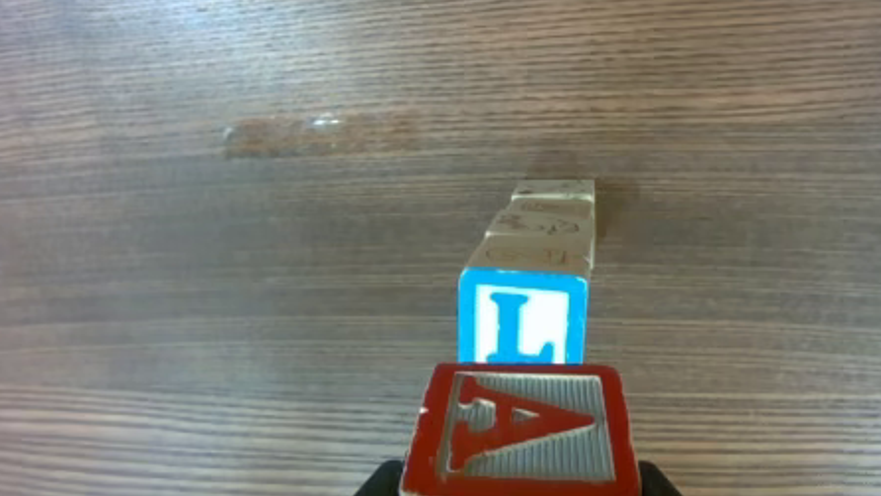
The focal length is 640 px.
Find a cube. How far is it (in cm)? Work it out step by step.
Position in the image: (520, 485)
Edges: (401, 489), (639, 489)
Size in pixels = 639 − 401 = 238 px
Real size ≈ 3.0 cm
Depth = focal length × real size / size in pixels = 640 × 3.0 / 238 = 8.1 cm
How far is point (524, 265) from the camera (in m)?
0.157
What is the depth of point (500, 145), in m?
0.265
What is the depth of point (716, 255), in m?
0.267
